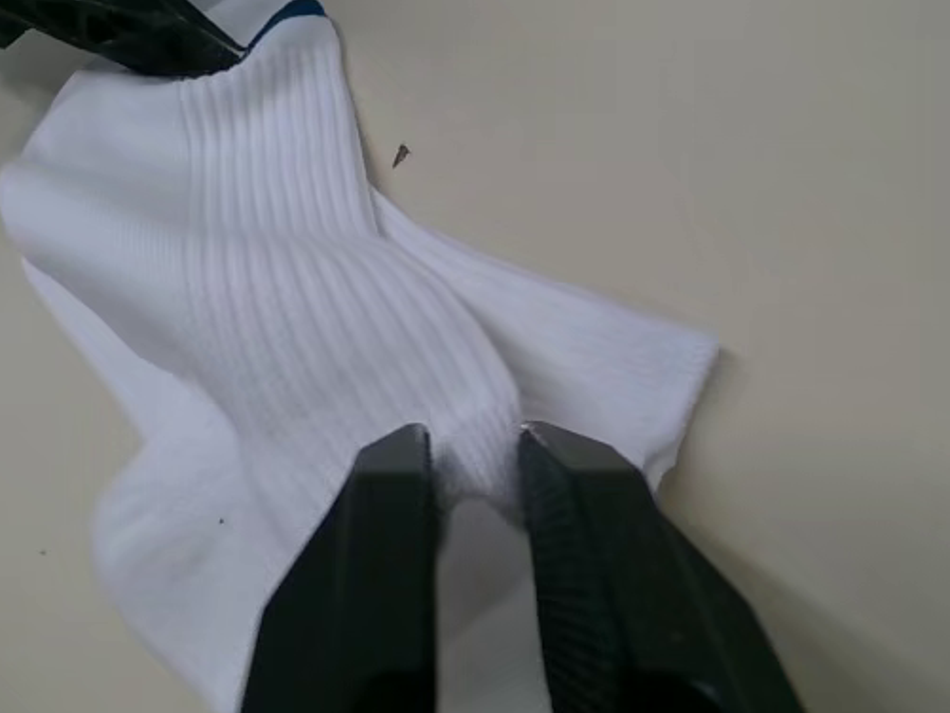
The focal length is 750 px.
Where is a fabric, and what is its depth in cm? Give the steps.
Position in the image: (270, 317)
Opposite edges: (127, 619), (452, 240)
Size in pixels = √((452 - 127)² + (619 - 240)²) = 499 px
True size ≈ 9.7 cm
Depth = focal length × true size / size in pixels = 750 × 9.7 / 499 = 14.6 cm
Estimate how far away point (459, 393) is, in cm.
11.4
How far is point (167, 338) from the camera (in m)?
0.153
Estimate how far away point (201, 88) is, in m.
0.191
